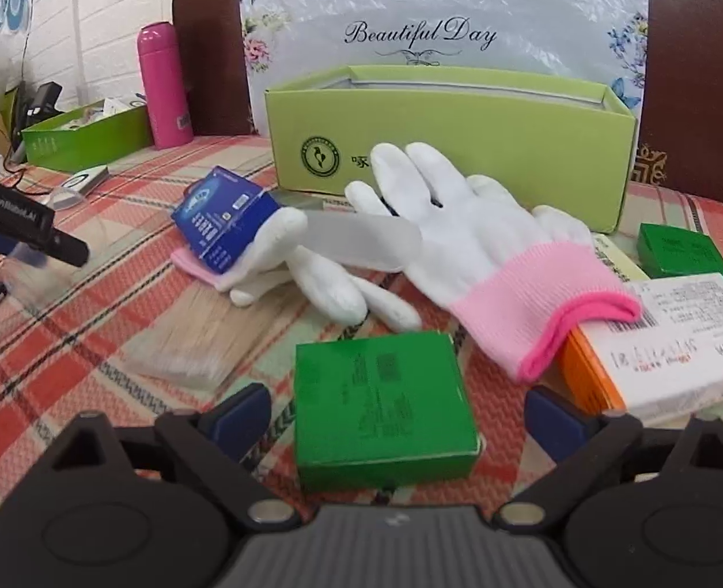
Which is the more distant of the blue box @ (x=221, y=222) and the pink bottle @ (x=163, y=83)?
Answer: The pink bottle.
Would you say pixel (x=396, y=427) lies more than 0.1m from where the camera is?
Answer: yes
